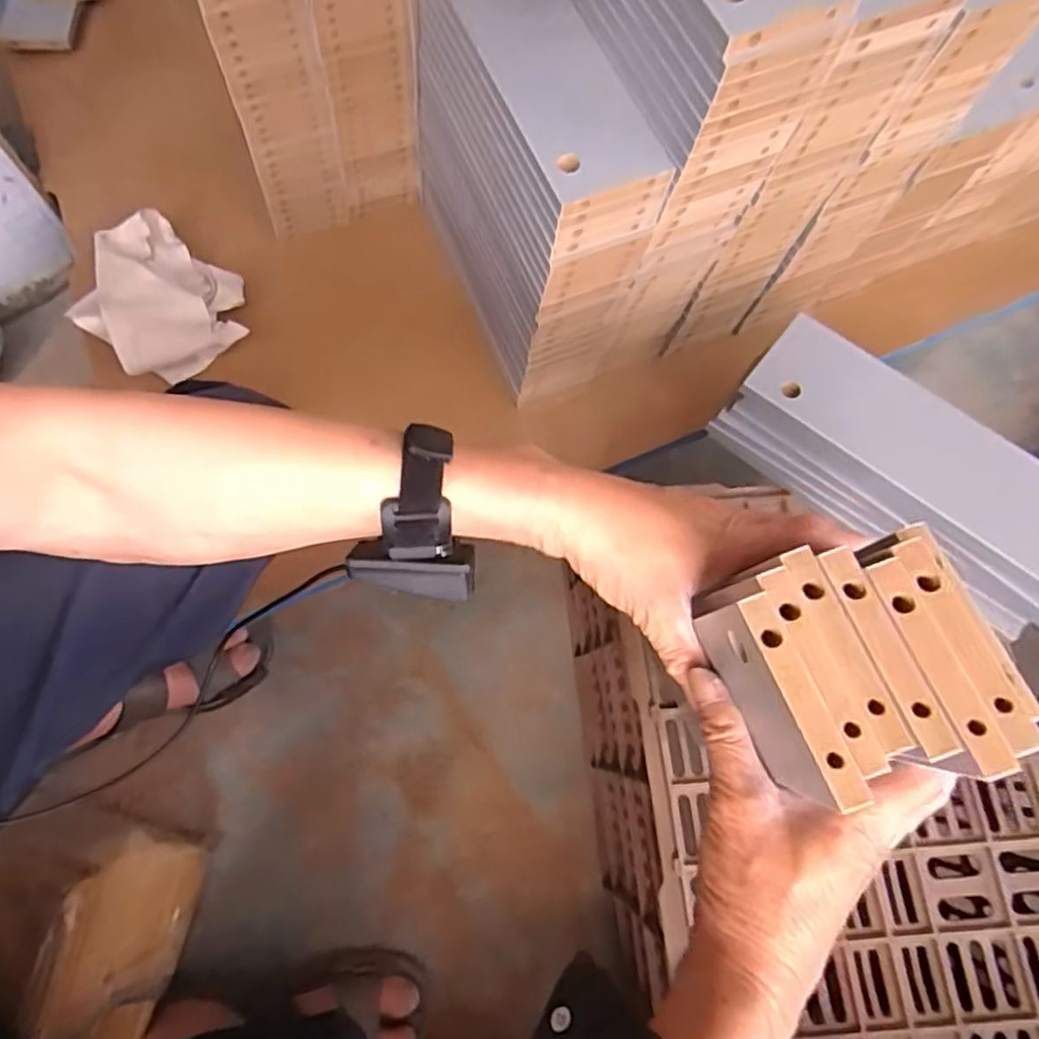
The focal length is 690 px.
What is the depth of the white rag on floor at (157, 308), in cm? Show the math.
Opposite edges: (95, 234), (222, 354)
True size ≈ 17.9 cm
Apparent size = √((222 − 95)² + (354 − 234)²) = 175 px
Distance from the camera = focal length × true size / apparent size = 690 × 17.9 / 175 = 70.6 cm
